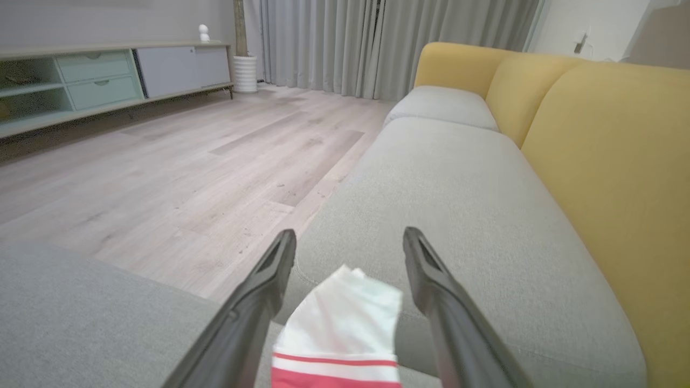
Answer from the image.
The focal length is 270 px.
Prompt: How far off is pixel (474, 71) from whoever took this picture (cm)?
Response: Approximately 204.0 centimeters

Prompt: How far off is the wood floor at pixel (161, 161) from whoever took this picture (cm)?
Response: Approximately 139.7 centimeters

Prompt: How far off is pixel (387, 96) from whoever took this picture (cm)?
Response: Approximately 314.8 centimeters

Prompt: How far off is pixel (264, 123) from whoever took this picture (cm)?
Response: Approximately 208.8 centimeters

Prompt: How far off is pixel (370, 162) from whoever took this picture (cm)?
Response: Approximately 75.3 centimeters

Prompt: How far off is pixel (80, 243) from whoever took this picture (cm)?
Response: Approximately 86.6 centimeters

